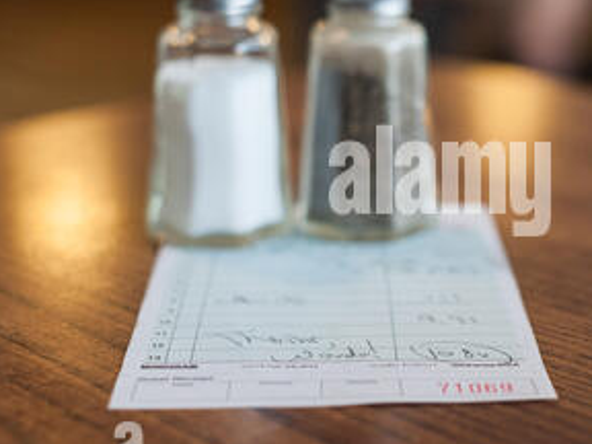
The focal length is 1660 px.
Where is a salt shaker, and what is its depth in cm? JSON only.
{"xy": [218, 112], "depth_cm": 51.4}
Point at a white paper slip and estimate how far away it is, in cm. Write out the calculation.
Pixel: (336, 325)
Endpoints: (130, 342), (525, 313)
Size in pixels = sqrt((525 - 130)^2 + (342 - 313)^2) = 396 px
Real size ≈ 11.3 cm
Distance from the camera = focal length * real size / size in pixels = 1660 * 11.3 / 396 = 47.4 cm
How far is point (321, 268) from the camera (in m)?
0.51
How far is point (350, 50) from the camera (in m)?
0.52
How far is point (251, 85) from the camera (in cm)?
51.8
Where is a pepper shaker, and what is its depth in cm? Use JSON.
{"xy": [364, 103], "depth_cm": 52.4}
